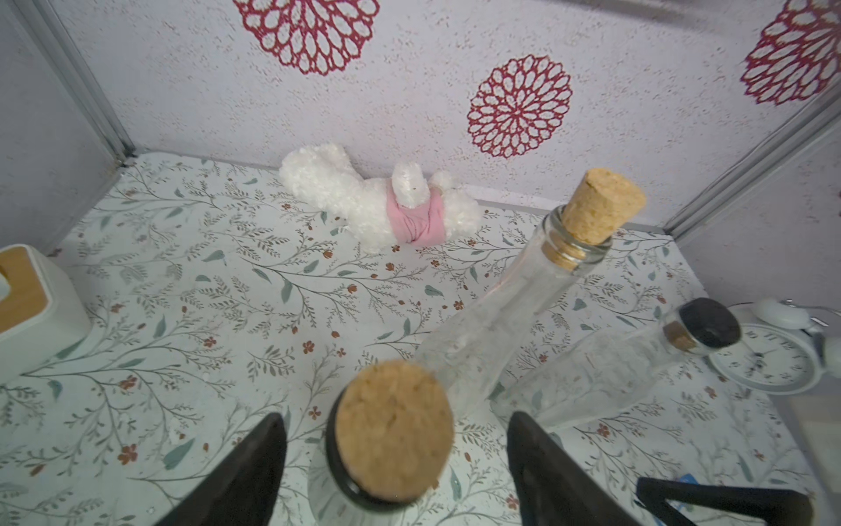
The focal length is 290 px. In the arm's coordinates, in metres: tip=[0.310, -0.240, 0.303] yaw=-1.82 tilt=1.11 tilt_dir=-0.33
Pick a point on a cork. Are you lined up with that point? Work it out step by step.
Cork: at (609, 200)
Spot straight below the gripper: (360, 473)
Error right in the picture: about 0.070 m
Error up in the picture: about 0.063 m
Picture right, in the arm's axes = (cos(yaw), sin(yaw)) = (cos(-1.82), sin(-1.82)) = (-0.247, -0.969)
Picture up, in the arm's axes = (-sin(yaw), cos(yaw)) = (0.969, -0.247)
Move = error right * picture right + error up * picture up = 0.070 * (-0.247, -0.969) + 0.063 * (0.969, -0.247) = (0.044, -0.083) m
New position = tip + move = (0.310, -0.240) + (0.044, -0.083) = (0.354, -0.323) m
Length of the move = sqrt(0.044^2 + (-0.083)^2) = 0.094 m
Lined up (within 0.02 m)? 0.094 >= 0.02, so no
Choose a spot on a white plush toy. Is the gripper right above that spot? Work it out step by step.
White plush toy: at (395, 211)
Spot straight below the gripper: (360, 473)
Error right in the picture: about 0.023 m
Error up in the picture: about 0.293 m
Picture right, in the arm's axes = (cos(yaw), sin(yaw)) = (cos(-1.82), sin(-1.82)) = (-0.247, -0.969)
Picture up, in the arm's axes = (-sin(yaw), cos(yaw)) = (0.969, -0.247)
Move = error right * picture right + error up * picture up = 0.023 * (-0.247, -0.969) + 0.293 * (0.969, -0.247) = (0.278, -0.095) m
New position = tip + move = (0.310, -0.240) + (0.278, -0.095) = (0.588, -0.335) m
Length of the move = sqrt(0.278^2 + (-0.095)^2) = 0.294 m
Lined up (within 0.02 m)? 0.294 >= 0.02, so no
